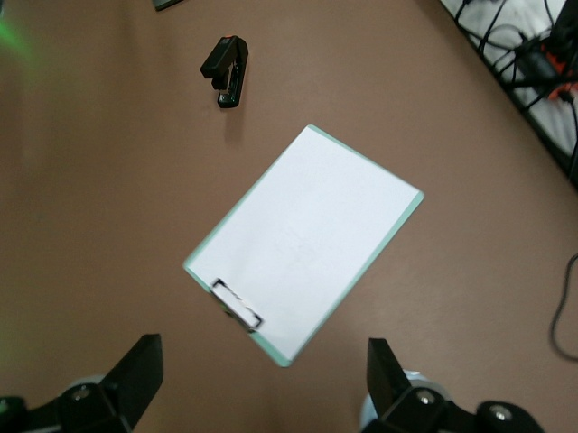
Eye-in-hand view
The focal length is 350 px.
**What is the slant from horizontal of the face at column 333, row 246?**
0 deg

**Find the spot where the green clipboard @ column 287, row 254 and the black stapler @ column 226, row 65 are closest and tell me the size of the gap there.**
13.5 centimeters

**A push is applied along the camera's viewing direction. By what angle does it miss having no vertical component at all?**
66 deg

